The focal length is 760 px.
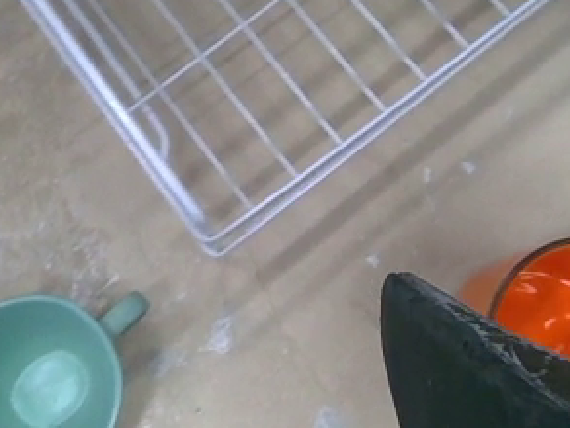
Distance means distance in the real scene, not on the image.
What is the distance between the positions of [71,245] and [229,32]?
0.15 meters

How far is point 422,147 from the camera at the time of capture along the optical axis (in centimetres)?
41.7

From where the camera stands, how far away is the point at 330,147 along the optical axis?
16.37 inches

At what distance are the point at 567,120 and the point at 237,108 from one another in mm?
176

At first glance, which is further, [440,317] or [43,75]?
[43,75]

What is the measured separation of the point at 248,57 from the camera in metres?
0.42

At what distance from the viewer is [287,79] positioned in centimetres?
41.7

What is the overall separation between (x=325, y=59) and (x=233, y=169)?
0.08m

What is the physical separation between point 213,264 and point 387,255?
0.09 meters

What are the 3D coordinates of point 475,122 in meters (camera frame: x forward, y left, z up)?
(0.420, -0.101, 0.050)

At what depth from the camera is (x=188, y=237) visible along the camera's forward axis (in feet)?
1.33

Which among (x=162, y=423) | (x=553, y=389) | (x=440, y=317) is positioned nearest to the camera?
(x=553, y=389)

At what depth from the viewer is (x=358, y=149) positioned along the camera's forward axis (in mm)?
405

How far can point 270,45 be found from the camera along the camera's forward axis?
0.42m

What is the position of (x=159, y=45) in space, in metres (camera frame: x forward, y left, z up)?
(0.419, 0.071, 0.095)

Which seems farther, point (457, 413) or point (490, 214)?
point (490, 214)

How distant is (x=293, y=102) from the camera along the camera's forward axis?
0.42 metres

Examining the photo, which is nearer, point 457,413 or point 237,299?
point 457,413

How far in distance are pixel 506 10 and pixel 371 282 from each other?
164mm

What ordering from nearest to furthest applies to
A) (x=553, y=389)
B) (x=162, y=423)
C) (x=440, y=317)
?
(x=553, y=389)
(x=440, y=317)
(x=162, y=423)

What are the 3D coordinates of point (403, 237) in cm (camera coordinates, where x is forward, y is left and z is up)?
(40.9, -6.0, -1.2)

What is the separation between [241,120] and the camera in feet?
1.36

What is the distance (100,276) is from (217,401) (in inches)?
3.50
